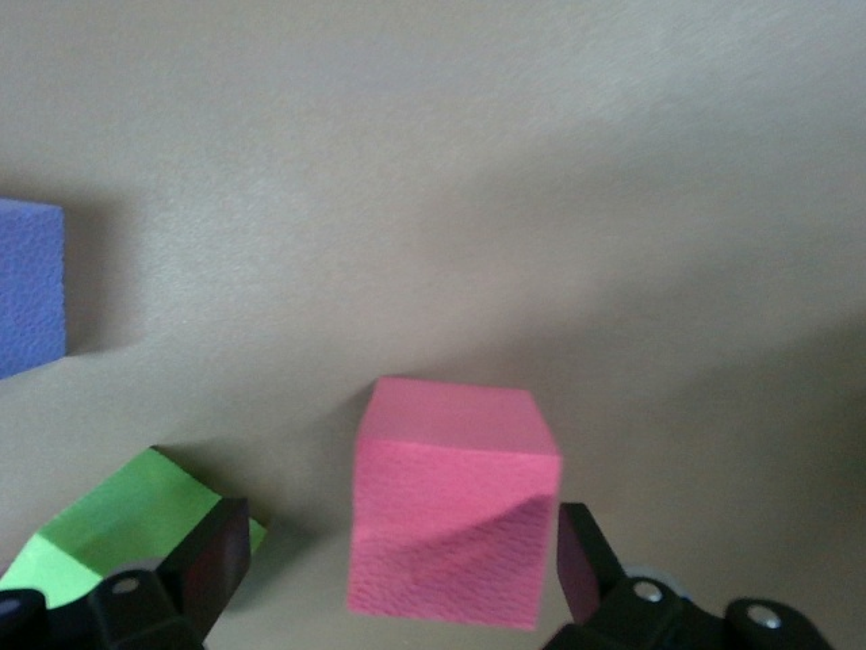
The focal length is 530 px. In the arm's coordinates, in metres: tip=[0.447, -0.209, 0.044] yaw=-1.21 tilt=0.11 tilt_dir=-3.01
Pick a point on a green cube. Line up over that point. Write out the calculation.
Green cube: at (115, 520)
Spot straight below the gripper: (404, 529)
Error right in the image ≈ -0.100 m
Error up in the image ≈ -0.004 m
Image right, in the arm's axes = (cos(yaw), sin(yaw)) = (cos(-1.21), sin(-1.21)) = (0.353, -0.936)
Image up, in the arm's axes = (-sin(yaw), cos(yaw)) = (0.936, 0.353)
Move = error right * image right + error up * image up = -0.100 * (0.353, -0.936) + (-0.004) * (0.936, 0.353) = (-0.039, 0.092) m
Goal = tip + move = (0.447, -0.209) + (-0.039, 0.092) = (0.408, -0.117) m
Distance to move = sqrt((-0.039)^2 + 0.092^2) = 0.100 m
Already lined up (within 0.02 m)? 0.100 >= 0.02, so no
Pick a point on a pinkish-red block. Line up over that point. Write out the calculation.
Pinkish-red block: at (455, 520)
Spot straight below the gripper: (404, 529)
Error right in the image ≈ 0.016 m
Error up in the image ≈ 0.009 m
Image right, in the arm's axes = (cos(yaw), sin(yaw)) = (cos(-1.21), sin(-1.21)) = (0.353, -0.936)
Image up, in the arm's axes = (-sin(yaw), cos(yaw)) = (0.936, 0.353)
Move = error right * image right + error up * image up = 0.016 * (0.353, -0.936) + 0.009 * (0.936, 0.353) = (0.014, -0.012) m
Goal = tip + move = (0.447, -0.209) + (0.014, -0.012) = (0.461, -0.221) m
Distance to move = sqrt(0.014^2 + (-0.012)^2) = 0.018 m
Already lined up (within 0.02 m)? 0.018 < 0.02, so yes
